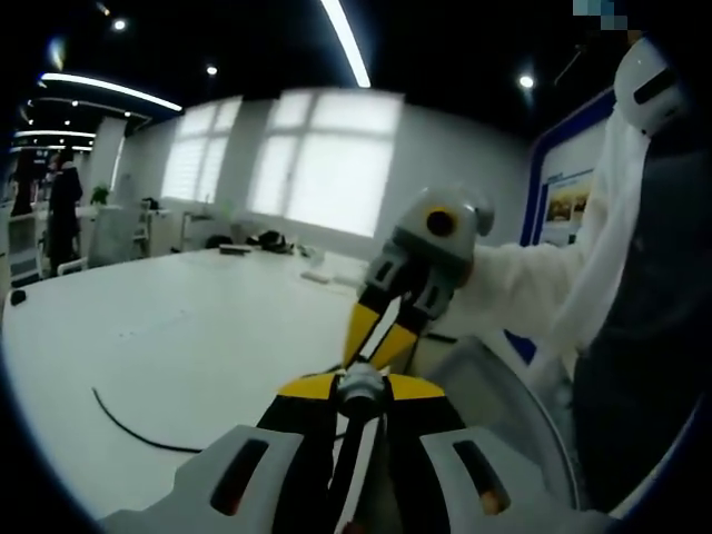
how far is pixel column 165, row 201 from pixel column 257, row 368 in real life About 4.158 m.
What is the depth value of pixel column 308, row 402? About 0.075 m.
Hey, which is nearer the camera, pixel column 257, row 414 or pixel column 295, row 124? Pixel column 257, row 414.
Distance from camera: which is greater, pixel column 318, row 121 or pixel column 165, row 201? Pixel column 165, row 201.
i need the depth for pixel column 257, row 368 About 0.449 m.
